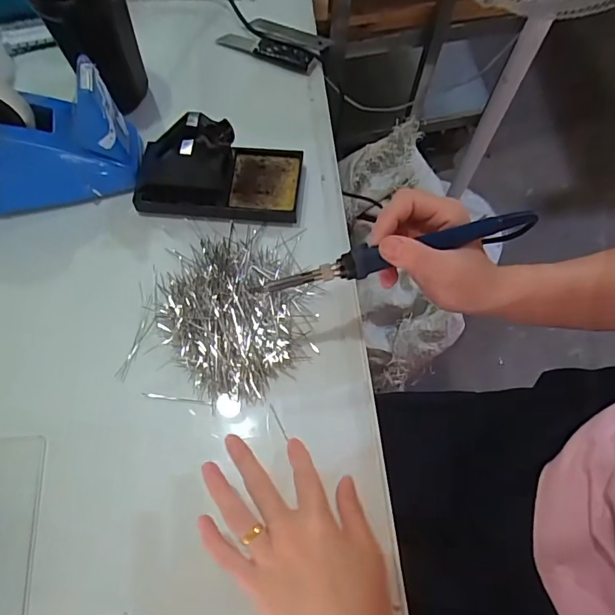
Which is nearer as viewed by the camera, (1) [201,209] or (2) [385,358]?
(1) [201,209]

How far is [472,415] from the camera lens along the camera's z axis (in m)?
0.577

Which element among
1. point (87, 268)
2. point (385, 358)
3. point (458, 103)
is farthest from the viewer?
point (458, 103)

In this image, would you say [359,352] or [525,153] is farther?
[525,153]

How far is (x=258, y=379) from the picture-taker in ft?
1.282

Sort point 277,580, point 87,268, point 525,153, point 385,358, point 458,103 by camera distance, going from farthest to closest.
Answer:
point 525,153, point 458,103, point 385,358, point 87,268, point 277,580

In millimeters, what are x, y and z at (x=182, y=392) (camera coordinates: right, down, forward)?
(-108, 74, 383)

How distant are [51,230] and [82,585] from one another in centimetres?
33.1

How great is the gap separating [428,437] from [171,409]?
0.351m

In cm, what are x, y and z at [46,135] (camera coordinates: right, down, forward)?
(-23.4, -15.1, 41.6)

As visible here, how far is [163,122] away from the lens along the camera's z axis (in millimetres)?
517

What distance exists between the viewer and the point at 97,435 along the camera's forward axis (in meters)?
0.370

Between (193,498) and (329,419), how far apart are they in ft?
0.430

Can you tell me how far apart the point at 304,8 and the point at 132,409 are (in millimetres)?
510

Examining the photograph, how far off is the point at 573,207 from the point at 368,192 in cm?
101.9

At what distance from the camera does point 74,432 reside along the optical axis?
1.210ft

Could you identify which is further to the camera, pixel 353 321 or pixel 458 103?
pixel 458 103

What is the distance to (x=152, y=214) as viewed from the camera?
46.0cm

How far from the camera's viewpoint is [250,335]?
39.8cm

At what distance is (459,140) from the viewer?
158.2 centimetres

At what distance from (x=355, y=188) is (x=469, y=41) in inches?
22.98

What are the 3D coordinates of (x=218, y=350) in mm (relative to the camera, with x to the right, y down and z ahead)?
(-78, 39, 391)

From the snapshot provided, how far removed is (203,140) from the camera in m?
0.411
